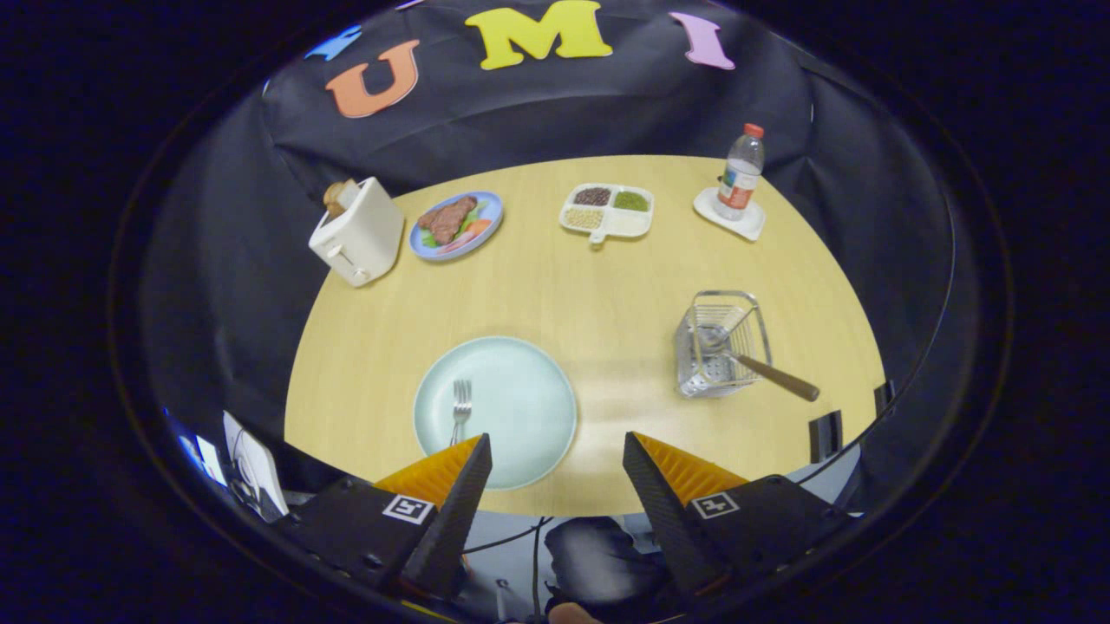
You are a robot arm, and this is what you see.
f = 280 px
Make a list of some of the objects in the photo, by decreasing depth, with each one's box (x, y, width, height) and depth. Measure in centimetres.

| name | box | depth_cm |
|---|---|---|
| blue oval plate | [408, 192, 95, 70] | 51.4 |
| cooked meat | [428, 196, 49, 49] | 48.2 |
| white divided dish | [559, 183, 95, 62] | 44.1 |
| white divided dish | [693, 186, 73, 56] | 40.4 |
| white toaster | [309, 177, 96, 110] | 38.4 |
| light blue plate | [414, 336, 163, 154] | 31.2 |
| silver fork | [450, 380, 22, 65] | 31.1 |
| metal wire basket | [675, 290, 98, 107] | 30.8 |
| plastic bottle | [714, 123, 50, 97] | 29.9 |

